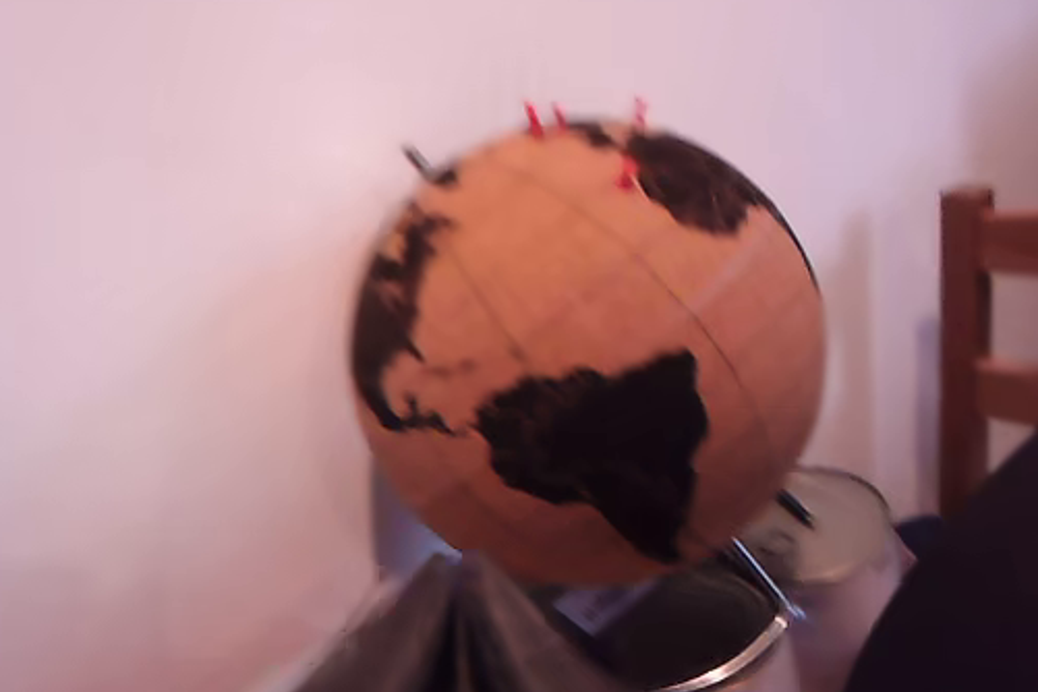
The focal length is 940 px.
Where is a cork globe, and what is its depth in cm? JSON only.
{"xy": [589, 320], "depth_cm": 39.4}
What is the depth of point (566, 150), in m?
0.428
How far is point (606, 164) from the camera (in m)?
0.416
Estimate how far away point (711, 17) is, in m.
0.678
